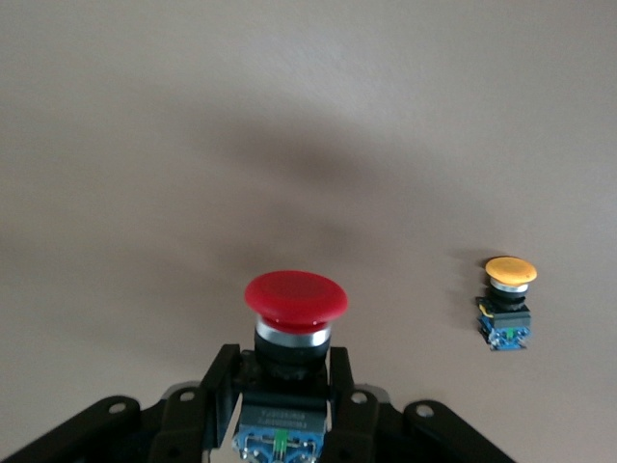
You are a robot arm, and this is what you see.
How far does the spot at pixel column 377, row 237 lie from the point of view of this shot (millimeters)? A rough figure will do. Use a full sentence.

The estimated depth of the spot at pixel column 377, row 237 from the camera is 330 mm.

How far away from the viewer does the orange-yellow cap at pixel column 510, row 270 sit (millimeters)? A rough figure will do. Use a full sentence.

The distance from the camera to the orange-yellow cap at pixel column 510, row 270 comes out to 311 mm.

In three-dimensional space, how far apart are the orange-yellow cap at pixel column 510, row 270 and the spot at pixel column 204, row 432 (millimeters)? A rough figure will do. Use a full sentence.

A straight line from the orange-yellow cap at pixel column 510, row 270 to the spot at pixel column 204, row 432 would be 289 mm long.

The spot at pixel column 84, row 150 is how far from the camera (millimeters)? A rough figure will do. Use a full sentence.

The distance between the lens and the spot at pixel column 84, row 150 is 310 mm.

